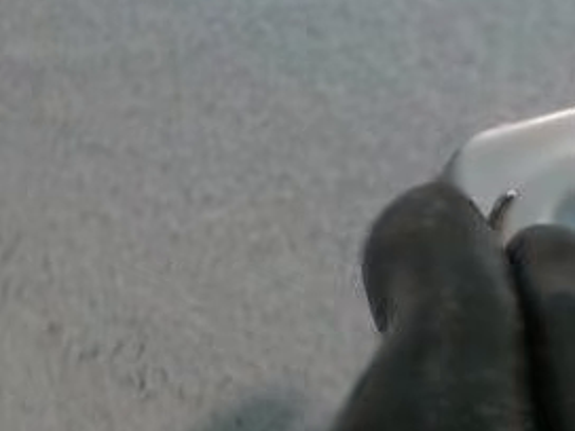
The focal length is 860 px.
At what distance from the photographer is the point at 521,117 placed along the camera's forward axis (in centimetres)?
13.3

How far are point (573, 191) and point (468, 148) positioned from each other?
2.0cm

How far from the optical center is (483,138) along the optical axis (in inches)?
5.21

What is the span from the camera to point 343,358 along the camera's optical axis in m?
0.150

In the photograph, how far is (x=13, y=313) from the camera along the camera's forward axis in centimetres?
19.0

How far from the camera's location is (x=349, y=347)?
0.149m

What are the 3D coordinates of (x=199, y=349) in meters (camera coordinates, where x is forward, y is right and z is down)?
(0.166, -0.016, 0.025)

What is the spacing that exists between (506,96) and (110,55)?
82 millimetres

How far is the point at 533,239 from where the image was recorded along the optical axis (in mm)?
104

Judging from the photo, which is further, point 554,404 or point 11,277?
point 11,277

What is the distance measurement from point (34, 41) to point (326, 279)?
0.083 meters

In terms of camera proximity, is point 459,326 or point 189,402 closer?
point 459,326

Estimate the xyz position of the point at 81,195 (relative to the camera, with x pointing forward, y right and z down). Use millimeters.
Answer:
(181, -40, -4)

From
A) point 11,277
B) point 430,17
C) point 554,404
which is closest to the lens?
point 554,404

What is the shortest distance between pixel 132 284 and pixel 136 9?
0.053 metres

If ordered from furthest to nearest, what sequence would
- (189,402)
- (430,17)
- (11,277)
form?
(11,277), (189,402), (430,17)

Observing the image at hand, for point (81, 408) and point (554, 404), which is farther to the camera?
point (81, 408)

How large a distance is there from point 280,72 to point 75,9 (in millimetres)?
50

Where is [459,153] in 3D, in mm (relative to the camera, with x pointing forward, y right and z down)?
(135, 28, -10)

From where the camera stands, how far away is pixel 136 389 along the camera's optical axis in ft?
0.568

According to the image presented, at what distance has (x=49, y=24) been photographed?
0.185 metres

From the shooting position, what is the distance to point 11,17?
190 millimetres
